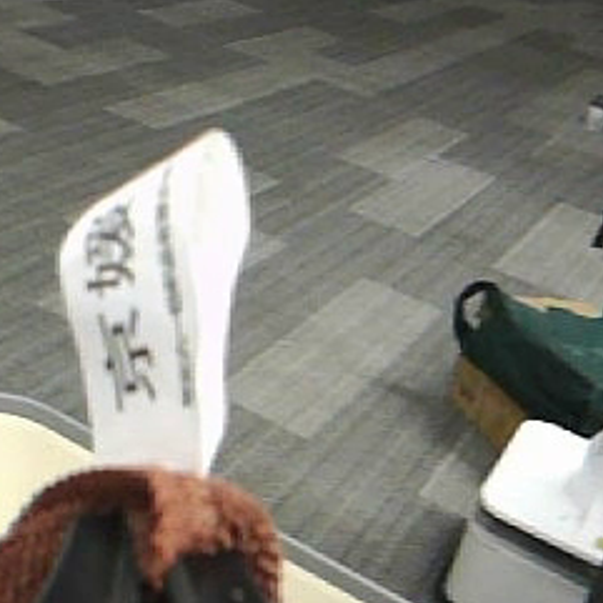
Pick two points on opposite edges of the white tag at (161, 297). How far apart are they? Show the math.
Physical size ≈ 1.9 cm
Edge pixels: (62, 289), (232, 303)
Size in the image = √((232 - 62)² + (303 - 289)²) = 171 px
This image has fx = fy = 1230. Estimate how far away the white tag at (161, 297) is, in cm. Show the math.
Depth = focal length · physical size / size in the image = 1230 · 1.9 / 171 = 13.7 cm
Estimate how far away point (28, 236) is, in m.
3.336
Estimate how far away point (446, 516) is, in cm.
254.4
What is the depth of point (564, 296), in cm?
376.0
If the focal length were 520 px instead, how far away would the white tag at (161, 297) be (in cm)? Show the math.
Depth = focal length · physical size / size in the image = 520 · 1.9 / 171 = 5.8 cm
